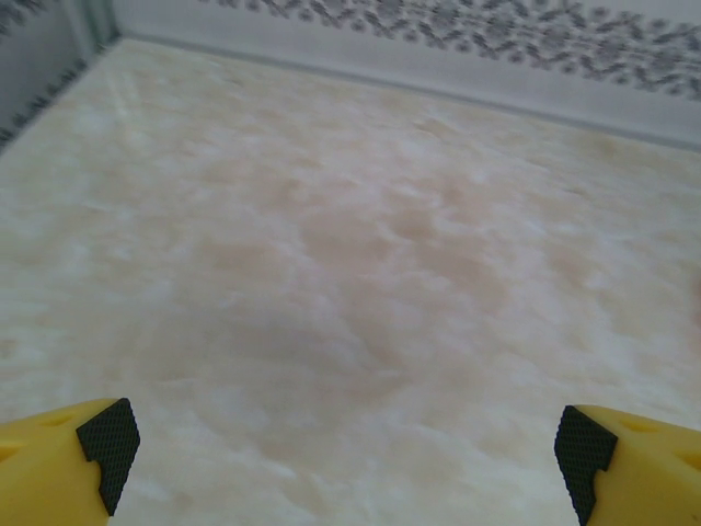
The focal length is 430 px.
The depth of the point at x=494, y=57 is 47.6 cm.
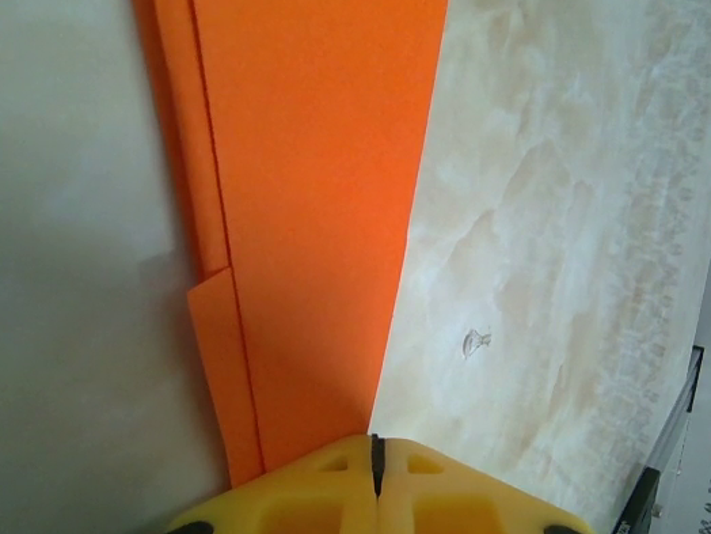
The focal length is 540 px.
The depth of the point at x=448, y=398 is 12.1 cm.
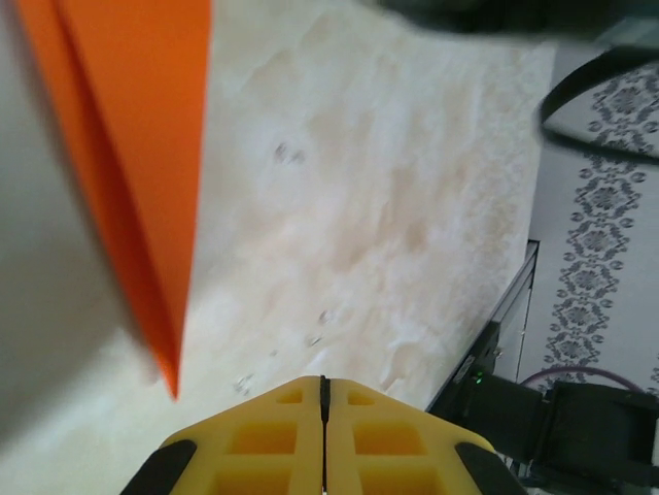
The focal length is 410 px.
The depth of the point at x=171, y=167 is 9.6 cm.
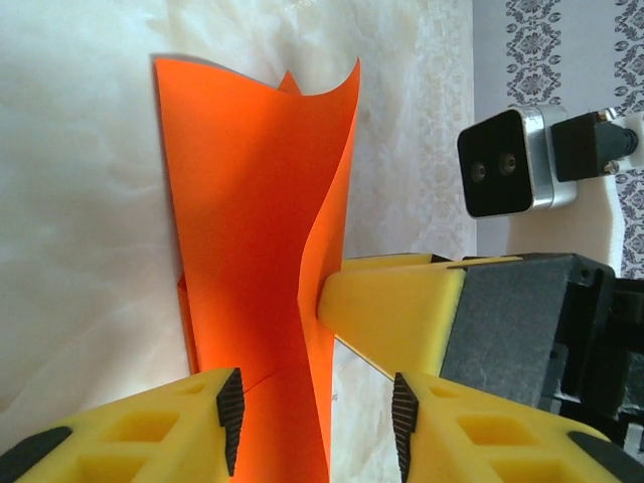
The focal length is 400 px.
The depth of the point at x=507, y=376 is 10.5 cm.
